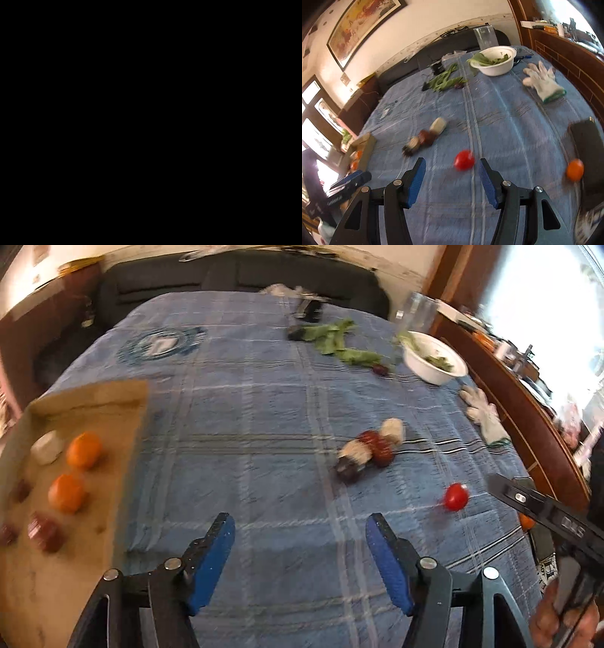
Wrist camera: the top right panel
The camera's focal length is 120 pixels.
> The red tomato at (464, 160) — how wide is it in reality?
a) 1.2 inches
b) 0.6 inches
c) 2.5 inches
a
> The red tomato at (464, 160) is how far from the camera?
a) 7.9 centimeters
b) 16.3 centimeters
b
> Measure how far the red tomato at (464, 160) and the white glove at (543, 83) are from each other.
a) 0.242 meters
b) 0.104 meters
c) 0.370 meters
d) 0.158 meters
a
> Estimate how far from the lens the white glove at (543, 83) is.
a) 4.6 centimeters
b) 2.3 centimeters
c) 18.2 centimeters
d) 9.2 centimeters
c
